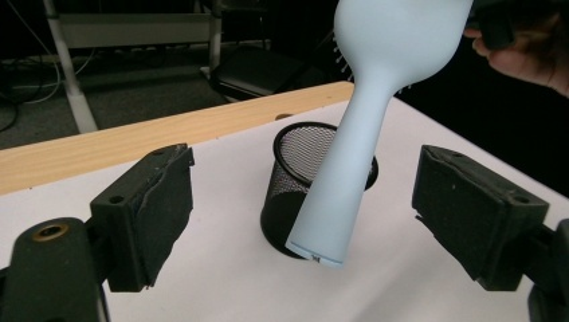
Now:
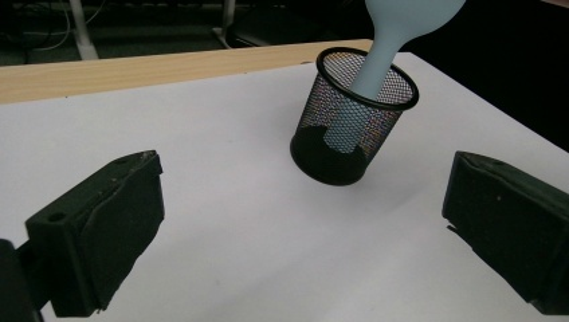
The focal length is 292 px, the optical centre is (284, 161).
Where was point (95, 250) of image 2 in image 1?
on the gripper
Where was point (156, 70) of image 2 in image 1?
[128, 142]
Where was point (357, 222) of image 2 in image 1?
[329, 301]
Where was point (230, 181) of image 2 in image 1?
[195, 269]
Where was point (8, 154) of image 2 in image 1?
out of view
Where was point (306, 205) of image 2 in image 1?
[275, 288]
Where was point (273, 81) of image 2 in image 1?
[245, 143]
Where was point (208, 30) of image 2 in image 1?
[197, 69]
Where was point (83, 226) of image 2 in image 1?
on the gripper
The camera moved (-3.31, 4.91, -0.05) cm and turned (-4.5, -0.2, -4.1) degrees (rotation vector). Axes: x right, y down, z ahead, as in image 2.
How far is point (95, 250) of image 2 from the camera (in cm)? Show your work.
Same point in image 1: it moves with the camera, so can't triangulate
Estimated depth ≈ 6.0 cm
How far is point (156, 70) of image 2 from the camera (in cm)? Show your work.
Same point in image 1: (128, 142)
Lens distortion: small
Corrected for the turn = (128, 142) rotated by (4.5, 0.2, 4.1) degrees = (130, 108)
Shift in y = 108 − 70 = 38 px
Pixels from centre = 108 − 161 = -53 px
Depth = (focal length × move down − pixels from centre × move ahead) ÷ shift = (292 × 4.91 − (-53) × (-0.05)) ÷ 38 = (1433.72 − 2.65) ÷ 38 = 1431.07 ÷ 38 = 37.7 cm
